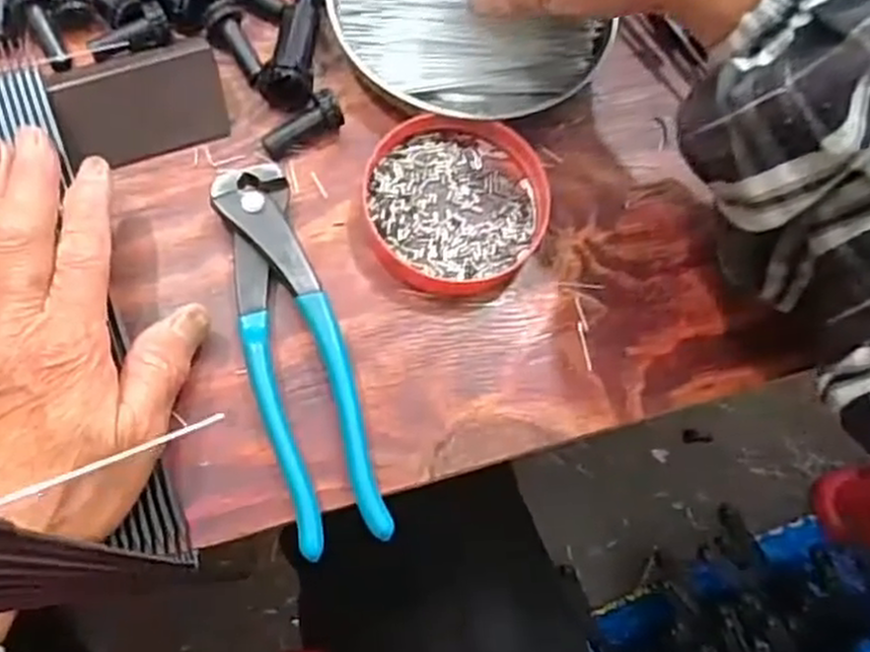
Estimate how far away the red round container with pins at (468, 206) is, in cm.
34.1
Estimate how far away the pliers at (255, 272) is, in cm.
32.0
